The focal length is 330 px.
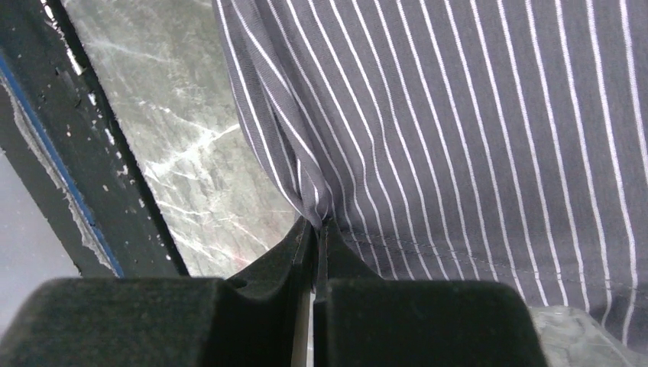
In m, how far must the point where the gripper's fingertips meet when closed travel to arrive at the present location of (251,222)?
0.045

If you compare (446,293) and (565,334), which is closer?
(446,293)

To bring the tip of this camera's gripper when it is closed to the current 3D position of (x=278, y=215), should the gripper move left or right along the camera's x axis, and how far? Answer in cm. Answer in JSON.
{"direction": "left", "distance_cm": 2.0}

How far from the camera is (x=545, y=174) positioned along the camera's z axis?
11.4 centimetres

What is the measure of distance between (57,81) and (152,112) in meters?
0.067

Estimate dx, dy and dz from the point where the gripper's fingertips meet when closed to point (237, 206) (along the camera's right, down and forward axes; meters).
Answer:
(-0.043, -0.006, 0.026)

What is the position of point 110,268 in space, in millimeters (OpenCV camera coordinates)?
(-163, 64, 244)

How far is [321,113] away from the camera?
0.133 meters

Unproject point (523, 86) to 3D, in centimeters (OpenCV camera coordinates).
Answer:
(6.2, -3.1, 10.5)

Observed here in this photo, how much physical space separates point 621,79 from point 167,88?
17.6cm

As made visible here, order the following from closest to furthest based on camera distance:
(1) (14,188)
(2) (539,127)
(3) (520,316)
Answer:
(3) (520,316) → (2) (539,127) → (1) (14,188)

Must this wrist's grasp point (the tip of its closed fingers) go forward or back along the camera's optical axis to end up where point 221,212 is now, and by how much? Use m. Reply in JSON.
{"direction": "forward", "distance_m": 0.032}

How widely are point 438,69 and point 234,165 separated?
10.3 centimetres

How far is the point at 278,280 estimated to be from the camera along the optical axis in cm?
7.7

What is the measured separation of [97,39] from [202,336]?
18.7 cm

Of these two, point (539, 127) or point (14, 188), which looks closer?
point (539, 127)

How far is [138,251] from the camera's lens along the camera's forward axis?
228 millimetres

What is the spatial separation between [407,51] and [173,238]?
0.177 m

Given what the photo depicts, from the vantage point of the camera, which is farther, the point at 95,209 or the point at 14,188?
the point at 14,188

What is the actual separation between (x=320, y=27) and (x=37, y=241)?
0.309 m

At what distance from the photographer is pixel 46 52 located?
178 millimetres

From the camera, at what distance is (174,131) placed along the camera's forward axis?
16.9cm

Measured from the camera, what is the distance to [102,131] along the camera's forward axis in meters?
0.188

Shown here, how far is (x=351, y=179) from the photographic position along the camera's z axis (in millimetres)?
141

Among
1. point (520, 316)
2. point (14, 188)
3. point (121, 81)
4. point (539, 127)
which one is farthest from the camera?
point (14, 188)

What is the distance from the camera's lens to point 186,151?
6.76 inches

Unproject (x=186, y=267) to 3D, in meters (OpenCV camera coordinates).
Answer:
(-0.094, 0.056, 0.216)
